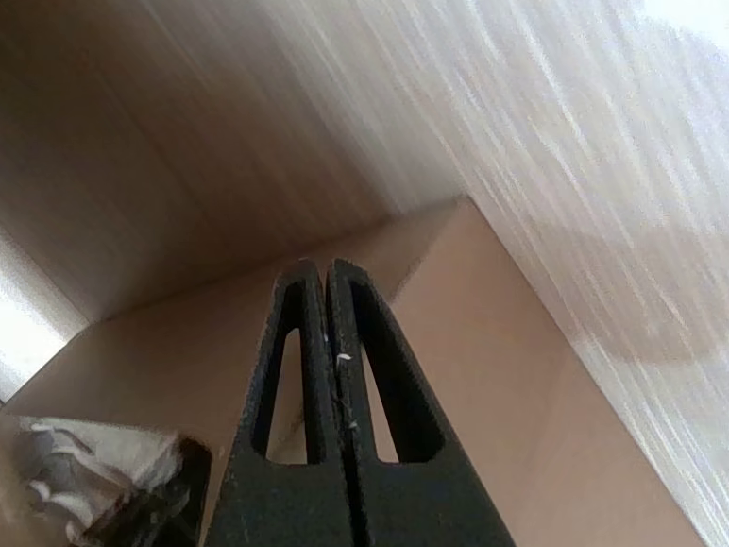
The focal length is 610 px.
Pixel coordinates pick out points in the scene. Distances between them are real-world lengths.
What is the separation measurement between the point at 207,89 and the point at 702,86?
11.9cm

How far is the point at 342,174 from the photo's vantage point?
6.61 inches

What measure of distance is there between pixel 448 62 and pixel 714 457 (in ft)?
0.400

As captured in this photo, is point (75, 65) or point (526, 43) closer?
point (526, 43)

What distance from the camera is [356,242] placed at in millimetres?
173

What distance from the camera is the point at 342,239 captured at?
0.183 metres

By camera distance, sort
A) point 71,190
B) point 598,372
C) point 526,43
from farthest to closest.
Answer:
point 71,190 > point 598,372 > point 526,43

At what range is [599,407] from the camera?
0.168m

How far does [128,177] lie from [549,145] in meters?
0.158

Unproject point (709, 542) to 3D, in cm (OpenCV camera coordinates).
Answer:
(9.9, 7.9, 19.1)

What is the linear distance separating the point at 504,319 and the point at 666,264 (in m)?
0.034

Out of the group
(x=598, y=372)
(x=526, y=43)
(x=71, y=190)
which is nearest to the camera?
(x=526, y=43)

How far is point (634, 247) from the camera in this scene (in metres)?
0.139

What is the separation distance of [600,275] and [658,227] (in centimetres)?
1.9

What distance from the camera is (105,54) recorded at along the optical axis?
183 mm

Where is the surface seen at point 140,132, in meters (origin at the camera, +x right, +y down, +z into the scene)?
(-0.077, -0.048, 0.201)

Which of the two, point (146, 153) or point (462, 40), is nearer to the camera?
point (462, 40)

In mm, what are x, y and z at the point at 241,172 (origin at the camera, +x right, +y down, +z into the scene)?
(-39, -31, 189)

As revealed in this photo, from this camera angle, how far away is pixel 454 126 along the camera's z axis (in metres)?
0.140

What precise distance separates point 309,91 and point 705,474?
0.145 m

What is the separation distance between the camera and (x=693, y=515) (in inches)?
7.34

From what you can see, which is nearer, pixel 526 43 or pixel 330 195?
pixel 526 43

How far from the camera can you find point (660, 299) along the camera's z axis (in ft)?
0.474
